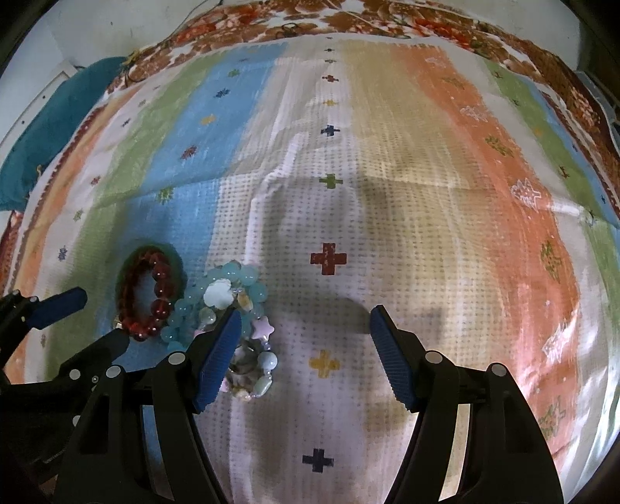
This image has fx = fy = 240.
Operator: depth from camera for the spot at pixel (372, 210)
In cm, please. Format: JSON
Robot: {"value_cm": 14.7}
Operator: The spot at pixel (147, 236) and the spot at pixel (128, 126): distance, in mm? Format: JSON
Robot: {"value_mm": 264}
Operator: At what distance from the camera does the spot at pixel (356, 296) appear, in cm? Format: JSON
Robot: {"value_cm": 12.8}
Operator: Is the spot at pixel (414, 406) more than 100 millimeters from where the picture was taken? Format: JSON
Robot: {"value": false}
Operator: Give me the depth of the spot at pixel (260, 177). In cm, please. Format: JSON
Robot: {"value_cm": 17.0}
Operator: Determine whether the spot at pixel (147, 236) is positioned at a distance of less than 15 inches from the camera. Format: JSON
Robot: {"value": true}
